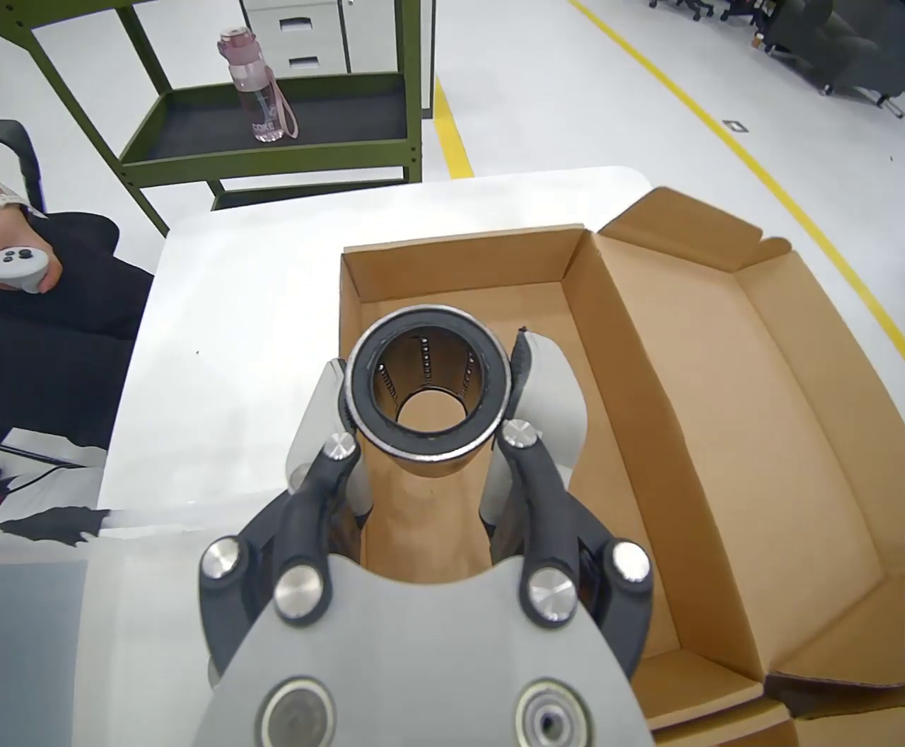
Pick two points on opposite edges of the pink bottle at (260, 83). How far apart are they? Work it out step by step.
True size ≈ 8.3 cm
Endpoints: (238, 93), (274, 78)
Size in the image = sqrt((274 - 238)^2 + (93 - 78)^2) = 39 px
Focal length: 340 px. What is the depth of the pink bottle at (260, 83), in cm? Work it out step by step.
Depth = focal length * true size / size in the image = 340 * 8.3 / 39 = 72.4 cm
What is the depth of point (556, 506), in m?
0.072
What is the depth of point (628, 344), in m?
0.242
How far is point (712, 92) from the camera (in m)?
1.682
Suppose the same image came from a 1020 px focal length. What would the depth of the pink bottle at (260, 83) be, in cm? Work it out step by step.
Depth = focal length * true size / size in the image = 1020 * 8.3 / 39 = 217.1 cm
